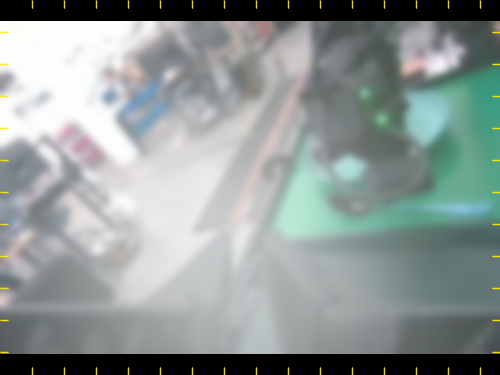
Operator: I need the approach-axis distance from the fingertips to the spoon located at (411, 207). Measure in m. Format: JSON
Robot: {"estimate_m": 0.280}
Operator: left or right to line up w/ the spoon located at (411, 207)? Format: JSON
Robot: {"estimate": "right"}
